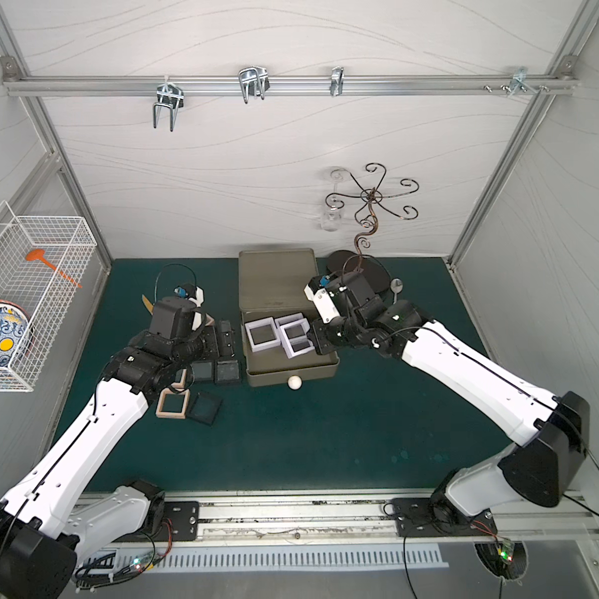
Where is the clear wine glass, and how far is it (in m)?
(335, 176), 0.974 m
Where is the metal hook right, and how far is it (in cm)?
(519, 78), 78.0 cm
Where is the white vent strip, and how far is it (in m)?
(104, 560), 0.731 m
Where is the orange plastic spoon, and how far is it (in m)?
(36, 254), 0.800 m
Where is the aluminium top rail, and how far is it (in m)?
(336, 82), 0.800 m
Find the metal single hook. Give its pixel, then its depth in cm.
(337, 81), 80.3 cm
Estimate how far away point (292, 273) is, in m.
0.91
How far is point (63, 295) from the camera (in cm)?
69.3
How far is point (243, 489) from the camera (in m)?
0.81
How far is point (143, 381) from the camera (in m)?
0.51
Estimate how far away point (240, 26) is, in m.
0.76
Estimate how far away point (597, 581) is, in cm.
69.2
